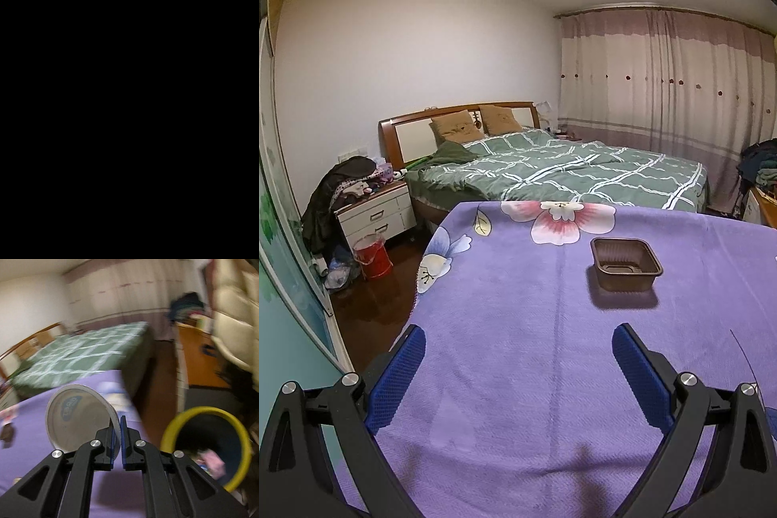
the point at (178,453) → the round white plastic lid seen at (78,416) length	11.0 cm
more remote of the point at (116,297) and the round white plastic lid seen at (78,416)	The point at (116,297)
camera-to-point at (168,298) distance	200.0 cm
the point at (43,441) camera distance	22.1 cm
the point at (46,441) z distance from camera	22.0 cm
